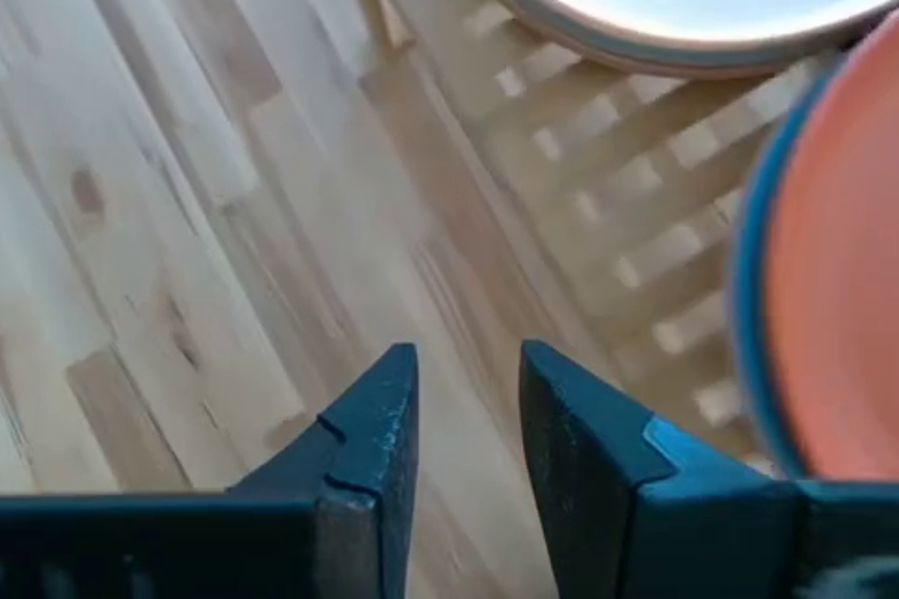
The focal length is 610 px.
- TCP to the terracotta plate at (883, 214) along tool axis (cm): 7.9
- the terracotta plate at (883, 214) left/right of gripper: right
